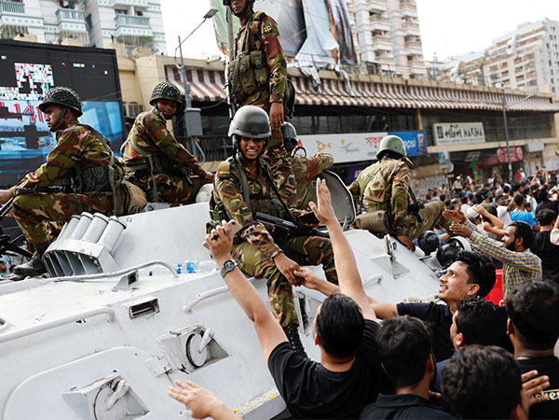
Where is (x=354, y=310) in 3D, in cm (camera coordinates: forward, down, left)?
(209, 37, -28)

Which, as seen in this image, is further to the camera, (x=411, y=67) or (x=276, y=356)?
(x=411, y=67)

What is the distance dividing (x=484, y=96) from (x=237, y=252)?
113 ft

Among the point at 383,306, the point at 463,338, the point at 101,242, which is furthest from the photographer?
the point at 101,242

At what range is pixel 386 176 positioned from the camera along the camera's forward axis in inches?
245

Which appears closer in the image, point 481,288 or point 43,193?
point 481,288

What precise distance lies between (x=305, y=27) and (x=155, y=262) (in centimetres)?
1844

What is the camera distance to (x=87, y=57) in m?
14.6

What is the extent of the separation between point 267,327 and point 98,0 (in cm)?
4388

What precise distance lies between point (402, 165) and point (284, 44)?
14.5 m

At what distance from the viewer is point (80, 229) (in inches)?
156

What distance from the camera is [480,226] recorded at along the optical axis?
7590 millimetres

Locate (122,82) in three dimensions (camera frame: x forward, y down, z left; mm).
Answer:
(17422, -3934, 4856)

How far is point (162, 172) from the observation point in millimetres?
5391

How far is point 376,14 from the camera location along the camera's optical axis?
4903cm

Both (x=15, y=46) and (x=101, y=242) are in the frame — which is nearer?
(x=101, y=242)

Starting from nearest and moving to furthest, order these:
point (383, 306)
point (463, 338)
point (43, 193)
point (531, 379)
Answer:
point (531, 379)
point (463, 338)
point (383, 306)
point (43, 193)

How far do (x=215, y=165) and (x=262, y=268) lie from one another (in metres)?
15.3

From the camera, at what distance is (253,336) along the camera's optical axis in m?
3.20

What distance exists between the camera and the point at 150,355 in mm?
2717

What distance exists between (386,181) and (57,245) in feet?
11.9

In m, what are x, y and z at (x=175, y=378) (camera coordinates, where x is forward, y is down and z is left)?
(2.71, 0.81, 0.50)

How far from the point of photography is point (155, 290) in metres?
3.03
